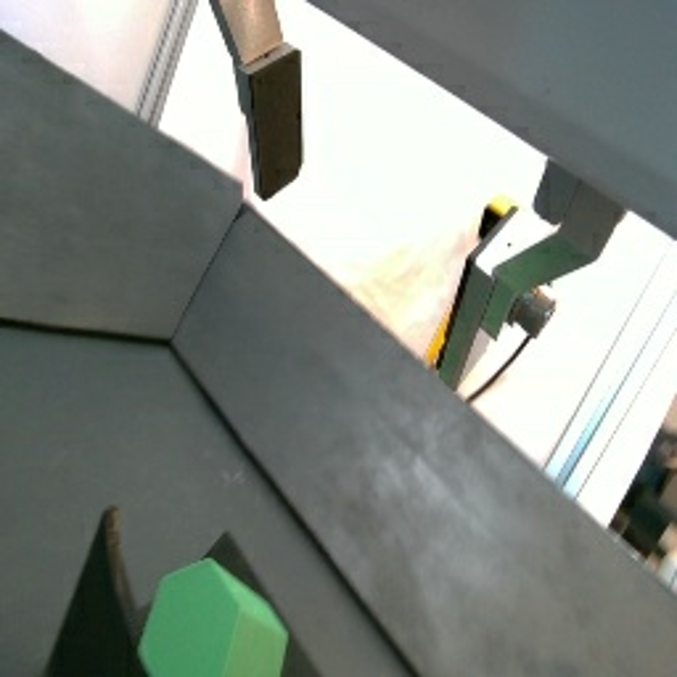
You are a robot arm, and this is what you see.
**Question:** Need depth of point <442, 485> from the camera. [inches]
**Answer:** 16.3 inches

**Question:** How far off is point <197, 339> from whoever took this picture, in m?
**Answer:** 0.510 metres

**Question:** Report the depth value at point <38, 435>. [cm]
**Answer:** 30.2 centimetres

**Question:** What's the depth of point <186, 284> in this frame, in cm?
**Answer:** 53.9 centimetres

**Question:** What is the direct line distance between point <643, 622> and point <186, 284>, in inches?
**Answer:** 21.6 inches

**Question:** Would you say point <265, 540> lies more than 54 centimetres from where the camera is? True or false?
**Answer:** false

